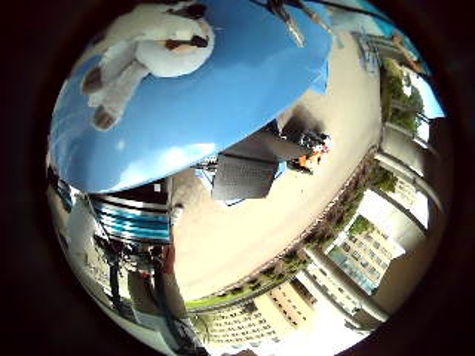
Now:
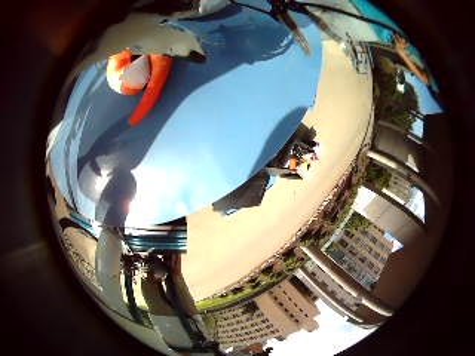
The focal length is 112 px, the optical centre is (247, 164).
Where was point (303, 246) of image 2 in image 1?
[306, 249]
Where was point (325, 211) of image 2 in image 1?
[331, 213]
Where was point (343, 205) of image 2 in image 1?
[349, 208]
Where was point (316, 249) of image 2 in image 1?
[320, 252]
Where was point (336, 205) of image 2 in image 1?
[341, 207]
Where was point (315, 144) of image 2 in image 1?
[326, 137]
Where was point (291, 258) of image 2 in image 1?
[294, 260]
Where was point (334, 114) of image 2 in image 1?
[344, 110]
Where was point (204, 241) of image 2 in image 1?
[203, 237]
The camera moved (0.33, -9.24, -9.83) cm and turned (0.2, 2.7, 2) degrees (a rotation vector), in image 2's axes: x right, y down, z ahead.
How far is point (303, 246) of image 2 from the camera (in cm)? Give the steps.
Match in image 1: (306, 249)
Lens distortion: too large to triangulate
Depth ≈ 356.2 cm
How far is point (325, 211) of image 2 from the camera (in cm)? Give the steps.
Match in image 1: (331, 213)
Lens distortion: too large to triangulate
Depth ≈ 398.9 cm
